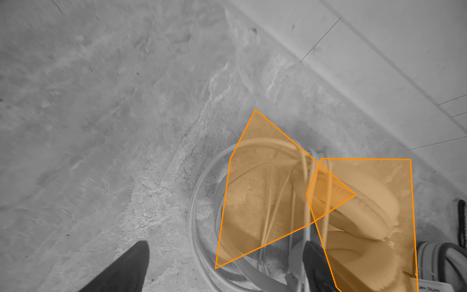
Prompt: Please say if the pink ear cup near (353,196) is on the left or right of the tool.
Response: right

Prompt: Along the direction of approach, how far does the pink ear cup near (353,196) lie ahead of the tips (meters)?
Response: 0.062m

